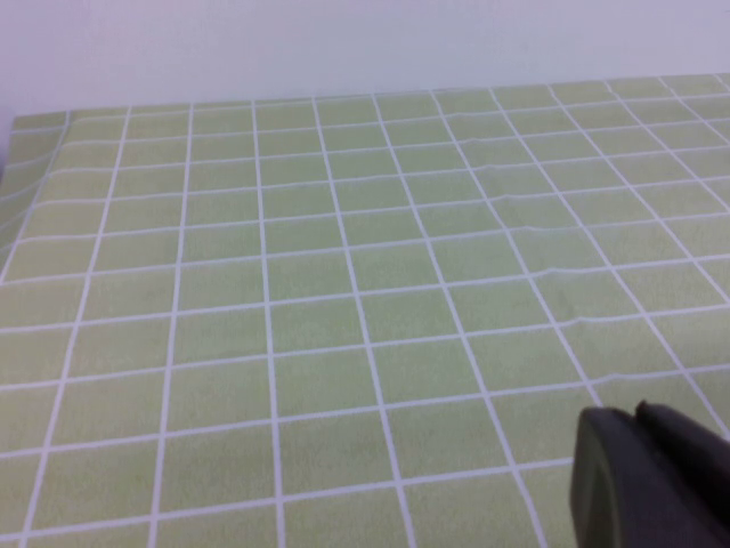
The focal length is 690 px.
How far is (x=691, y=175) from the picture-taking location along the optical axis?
42.2 cm

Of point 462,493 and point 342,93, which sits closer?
point 462,493

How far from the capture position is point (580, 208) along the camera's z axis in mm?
399

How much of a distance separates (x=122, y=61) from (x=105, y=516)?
1.189ft

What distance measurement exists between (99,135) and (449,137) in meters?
0.248

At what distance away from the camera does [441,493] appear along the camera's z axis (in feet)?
0.848

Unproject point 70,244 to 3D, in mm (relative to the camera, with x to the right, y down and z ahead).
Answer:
(-168, -20, 396)

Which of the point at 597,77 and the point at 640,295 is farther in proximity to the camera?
the point at 597,77

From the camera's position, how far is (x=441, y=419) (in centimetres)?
28.3

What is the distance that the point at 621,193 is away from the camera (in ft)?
1.341

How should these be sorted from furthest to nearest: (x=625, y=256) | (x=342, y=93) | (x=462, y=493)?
(x=342, y=93), (x=625, y=256), (x=462, y=493)

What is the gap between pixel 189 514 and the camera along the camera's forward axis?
10.16 inches

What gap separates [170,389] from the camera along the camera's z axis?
306 mm

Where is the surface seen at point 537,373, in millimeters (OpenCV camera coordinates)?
(74, 40, 301)

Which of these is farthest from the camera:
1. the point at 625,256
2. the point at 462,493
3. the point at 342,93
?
the point at 342,93

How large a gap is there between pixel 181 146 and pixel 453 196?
19.7 cm

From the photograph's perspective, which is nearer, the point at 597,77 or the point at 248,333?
the point at 248,333

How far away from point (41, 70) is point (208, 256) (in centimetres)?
23.5

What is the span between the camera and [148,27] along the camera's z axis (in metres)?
0.500

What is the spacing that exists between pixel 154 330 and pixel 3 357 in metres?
0.069

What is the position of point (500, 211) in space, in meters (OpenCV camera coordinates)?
(0.076, -0.039, 0.398)

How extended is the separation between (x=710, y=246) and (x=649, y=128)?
0.136 meters

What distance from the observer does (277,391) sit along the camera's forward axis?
11.80 inches
